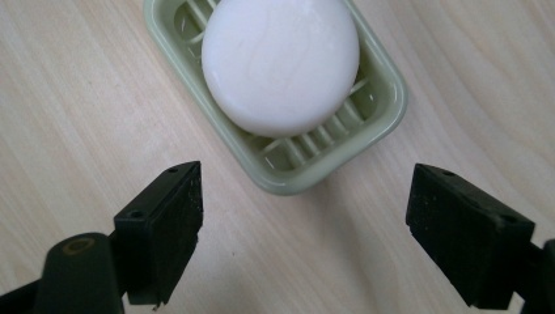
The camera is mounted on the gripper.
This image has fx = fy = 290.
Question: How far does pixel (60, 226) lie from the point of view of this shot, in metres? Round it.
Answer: 0.17

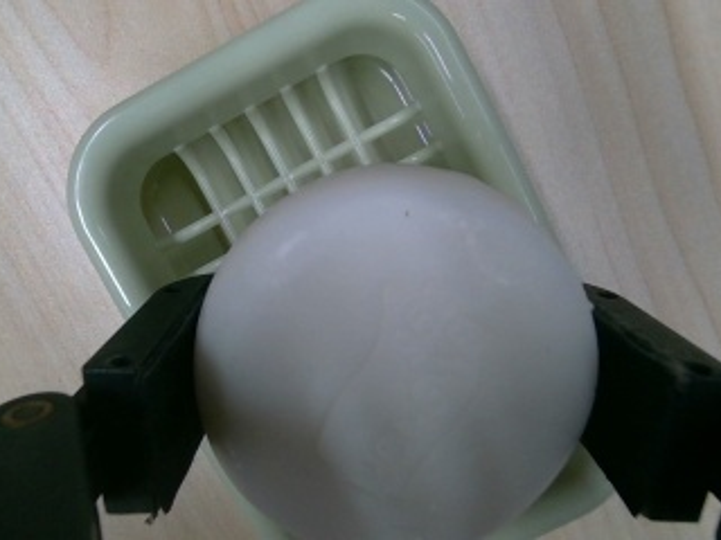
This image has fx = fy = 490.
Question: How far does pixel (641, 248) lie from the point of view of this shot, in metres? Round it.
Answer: 0.14

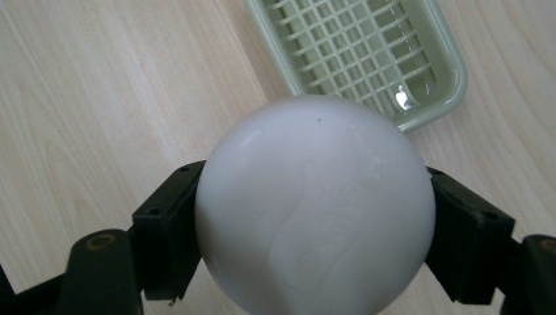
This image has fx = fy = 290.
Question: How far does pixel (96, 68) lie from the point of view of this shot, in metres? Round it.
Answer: 0.18

